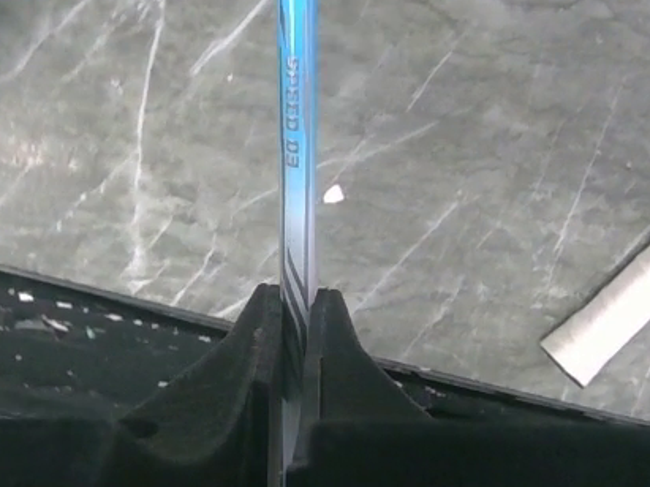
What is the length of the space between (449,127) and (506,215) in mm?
54

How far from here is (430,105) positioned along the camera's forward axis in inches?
11.88

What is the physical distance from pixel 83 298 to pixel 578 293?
24.1 centimetres

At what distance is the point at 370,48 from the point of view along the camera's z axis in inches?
11.33

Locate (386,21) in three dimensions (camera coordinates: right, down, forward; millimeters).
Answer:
(26, -94, 285)

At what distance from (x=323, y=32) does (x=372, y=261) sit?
108 millimetres

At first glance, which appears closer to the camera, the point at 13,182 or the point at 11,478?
the point at 11,478

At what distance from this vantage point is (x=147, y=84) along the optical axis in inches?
10.94

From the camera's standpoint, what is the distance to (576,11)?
0.30m

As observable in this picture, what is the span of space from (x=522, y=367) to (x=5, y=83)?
28.0 cm

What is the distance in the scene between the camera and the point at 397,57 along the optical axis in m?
0.29

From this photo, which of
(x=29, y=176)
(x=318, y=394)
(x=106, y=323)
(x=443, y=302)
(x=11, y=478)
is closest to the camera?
(x=11, y=478)

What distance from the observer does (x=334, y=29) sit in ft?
0.93

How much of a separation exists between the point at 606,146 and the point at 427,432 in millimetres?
322

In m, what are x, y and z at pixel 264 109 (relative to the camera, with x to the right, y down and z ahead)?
(-0.026, -0.057, 0.290)

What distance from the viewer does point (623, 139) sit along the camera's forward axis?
12.77 inches

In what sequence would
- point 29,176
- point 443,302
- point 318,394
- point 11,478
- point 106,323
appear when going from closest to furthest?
point 11,478, point 318,394, point 29,176, point 106,323, point 443,302

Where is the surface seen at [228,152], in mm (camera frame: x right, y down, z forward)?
(-41, -39, 294)

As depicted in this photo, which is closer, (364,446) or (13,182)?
(364,446)

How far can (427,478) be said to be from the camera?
3.2cm

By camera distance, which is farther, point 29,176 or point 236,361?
point 29,176

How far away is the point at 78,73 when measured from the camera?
0.27 m

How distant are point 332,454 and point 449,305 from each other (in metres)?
0.31
